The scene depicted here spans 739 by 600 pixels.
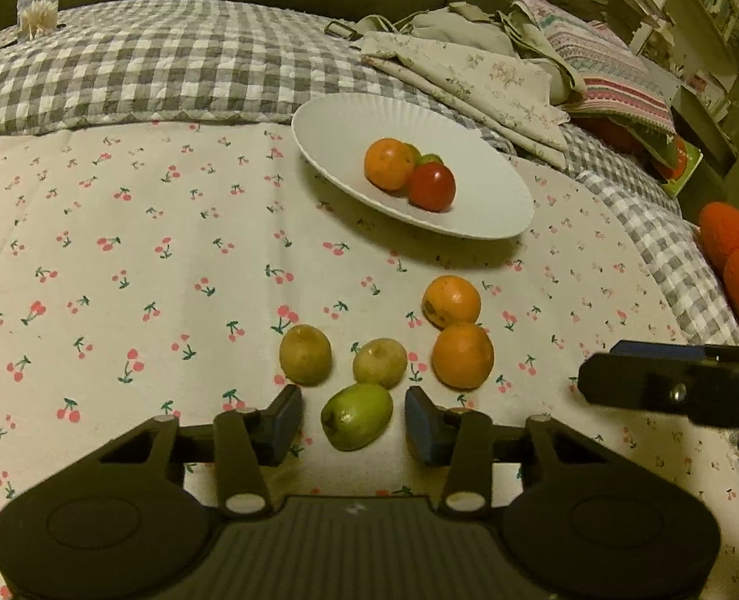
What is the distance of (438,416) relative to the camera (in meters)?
0.120

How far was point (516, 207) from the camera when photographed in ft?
0.965

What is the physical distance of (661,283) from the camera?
1.110 feet

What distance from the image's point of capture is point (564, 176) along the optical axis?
0.419 metres

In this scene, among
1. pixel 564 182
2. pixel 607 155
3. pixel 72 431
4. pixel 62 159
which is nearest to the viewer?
pixel 72 431

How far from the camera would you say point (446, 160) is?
344mm

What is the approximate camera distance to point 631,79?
1.605 feet

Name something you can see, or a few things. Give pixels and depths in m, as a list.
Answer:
- red tomato (431, 187): 0.269 m
- striped pillow (606, 79): 0.481 m
- checked blanket (160, 69): 0.260 m
- white plate (486, 210): 0.298 m
- green fruit (430, 158): 0.295 m

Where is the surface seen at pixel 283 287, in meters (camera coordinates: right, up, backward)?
(-0.049, 0.007, -0.209)

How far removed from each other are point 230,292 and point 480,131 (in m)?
0.339

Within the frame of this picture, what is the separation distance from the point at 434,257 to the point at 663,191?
2.410 ft

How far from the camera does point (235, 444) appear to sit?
8.3 centimetres

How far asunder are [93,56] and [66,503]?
0.399 metres

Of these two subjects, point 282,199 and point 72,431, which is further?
point 282,199

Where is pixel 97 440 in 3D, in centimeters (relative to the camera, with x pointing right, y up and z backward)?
(-12.1, -6.2, -12.5)

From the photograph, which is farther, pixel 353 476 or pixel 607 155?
pixel 607 155

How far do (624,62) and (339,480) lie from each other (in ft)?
2.760

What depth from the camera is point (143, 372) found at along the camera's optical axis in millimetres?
153
